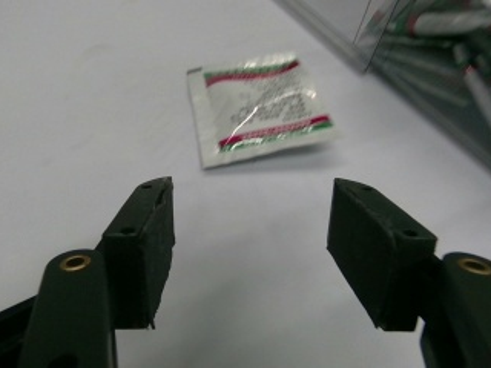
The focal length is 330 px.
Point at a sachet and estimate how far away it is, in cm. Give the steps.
Position in the image: (260, 108)
Opposite edges: (194, 120), (316, 92)
Size in the image = √((316 − 194)² + (120 − 92)²) = 125 px
Physical size ≈ 7.0 cm
Distance from the camera = focal length × physical size ÷ size in the image = 330 × 7.0 ÷ 125 = 18.5 cm
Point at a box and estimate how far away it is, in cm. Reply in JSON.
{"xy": [464, 69], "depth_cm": 17.2}
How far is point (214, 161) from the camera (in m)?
0.168
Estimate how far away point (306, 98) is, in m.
0.184
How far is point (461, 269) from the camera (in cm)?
6.3
